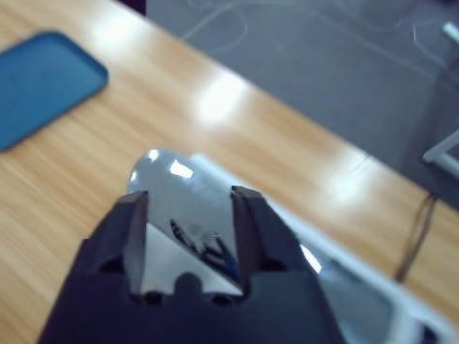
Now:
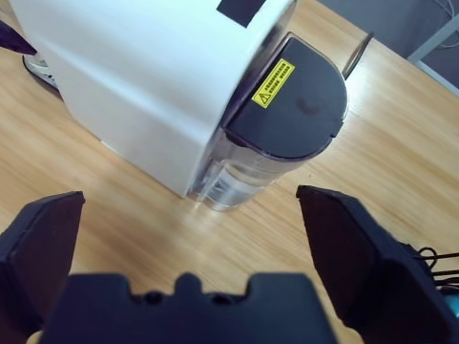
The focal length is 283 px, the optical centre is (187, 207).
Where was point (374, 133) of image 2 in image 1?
[451, 312]
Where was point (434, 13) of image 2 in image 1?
[450, 104]
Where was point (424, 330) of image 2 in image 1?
on the gripper
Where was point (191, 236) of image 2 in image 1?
out of view
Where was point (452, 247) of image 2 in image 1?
out of view
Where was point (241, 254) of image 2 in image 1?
out of view
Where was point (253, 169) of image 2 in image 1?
out of view
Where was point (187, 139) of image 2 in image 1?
out of view
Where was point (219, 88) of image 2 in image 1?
out of view
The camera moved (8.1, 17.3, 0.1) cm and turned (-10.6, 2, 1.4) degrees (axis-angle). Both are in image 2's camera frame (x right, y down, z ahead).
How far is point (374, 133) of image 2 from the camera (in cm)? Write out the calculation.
Same point in image 1: (451, 312)
Lens distortion: too large to triangulate
Depth ≈ 41.9 cm
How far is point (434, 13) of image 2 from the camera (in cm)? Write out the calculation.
Same point in image 1: (450, 104)
Lens distortion: too large to triangulate
Depth ≈ 166.6 cm
